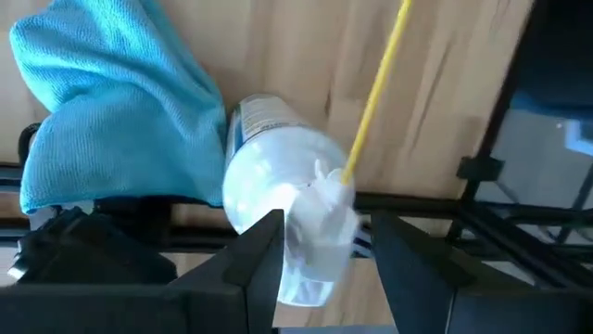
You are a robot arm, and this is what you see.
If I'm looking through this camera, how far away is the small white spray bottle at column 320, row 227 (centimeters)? 10.3
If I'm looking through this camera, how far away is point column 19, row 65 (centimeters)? 21.2
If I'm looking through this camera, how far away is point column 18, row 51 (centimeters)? 20.8
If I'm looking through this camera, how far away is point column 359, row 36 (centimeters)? 27.7
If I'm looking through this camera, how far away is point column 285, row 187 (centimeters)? 11.2
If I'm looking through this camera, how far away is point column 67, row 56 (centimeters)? 21.0
